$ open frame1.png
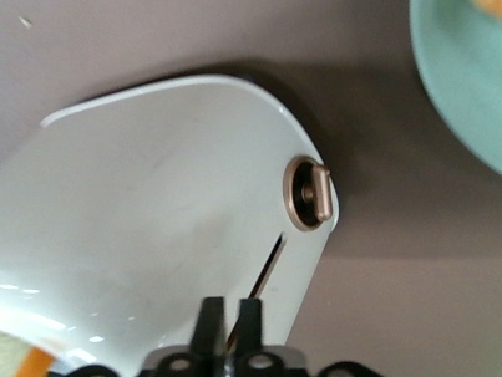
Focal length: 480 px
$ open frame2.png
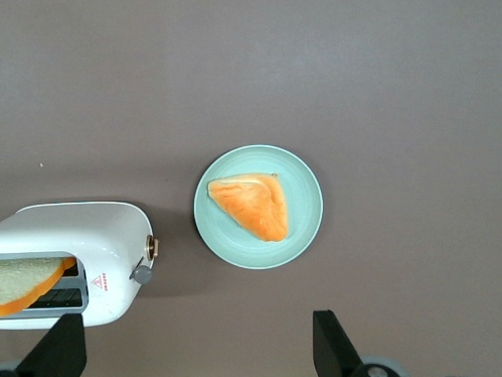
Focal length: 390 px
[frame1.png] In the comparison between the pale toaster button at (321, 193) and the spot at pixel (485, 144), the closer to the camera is the spot at pixel (485, 144).
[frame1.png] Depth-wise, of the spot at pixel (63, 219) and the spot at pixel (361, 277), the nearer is the spot at pixel (63, 219).
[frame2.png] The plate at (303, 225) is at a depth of 0.63 m.
